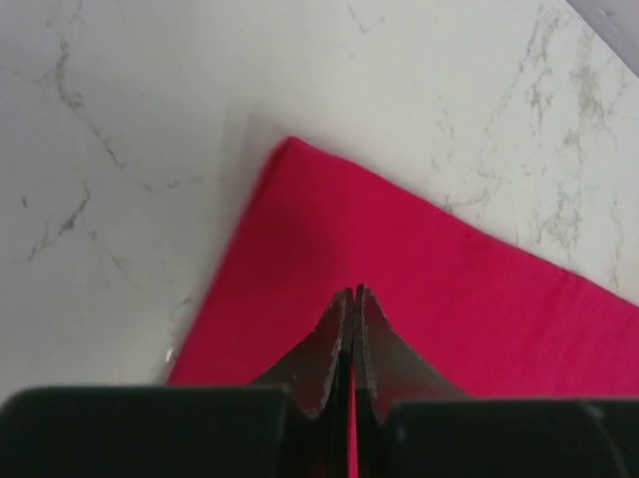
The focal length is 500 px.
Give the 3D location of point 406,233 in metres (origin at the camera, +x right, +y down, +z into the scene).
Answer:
(0.033, -0.002, 0.188)

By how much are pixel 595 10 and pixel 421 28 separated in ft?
0.39

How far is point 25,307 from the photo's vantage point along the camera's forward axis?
12.7 centimetres

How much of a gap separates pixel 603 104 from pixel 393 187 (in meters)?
0.16

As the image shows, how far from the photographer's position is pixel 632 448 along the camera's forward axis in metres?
0.03

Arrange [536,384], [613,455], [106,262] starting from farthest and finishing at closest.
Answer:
1. [536,384]
2. [106,262]
3. [613,455]

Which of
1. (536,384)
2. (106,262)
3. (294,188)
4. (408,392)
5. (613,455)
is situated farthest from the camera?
(536,384)

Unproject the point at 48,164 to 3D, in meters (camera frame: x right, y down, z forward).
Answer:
(-0.065, -0.018, 0.124)

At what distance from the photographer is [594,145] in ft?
0.84

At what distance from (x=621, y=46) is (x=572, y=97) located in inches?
2.07

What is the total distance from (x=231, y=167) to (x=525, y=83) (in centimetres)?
14.5

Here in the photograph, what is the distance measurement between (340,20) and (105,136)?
0.08 m

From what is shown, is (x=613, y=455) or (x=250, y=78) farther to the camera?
(x=250, y=78)

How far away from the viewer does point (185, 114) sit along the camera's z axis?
139mm

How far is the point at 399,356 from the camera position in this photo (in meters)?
0.09

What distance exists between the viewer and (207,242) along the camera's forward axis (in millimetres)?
149

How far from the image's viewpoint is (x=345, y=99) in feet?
0.54

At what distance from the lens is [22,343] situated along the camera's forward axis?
0.421 feet

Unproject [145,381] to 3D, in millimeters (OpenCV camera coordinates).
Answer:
(-50, 41, 147)

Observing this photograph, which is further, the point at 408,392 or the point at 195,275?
the point at 195,275

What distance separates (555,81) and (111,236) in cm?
20.5

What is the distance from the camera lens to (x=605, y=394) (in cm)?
31.4

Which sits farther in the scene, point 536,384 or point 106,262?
point 536,384
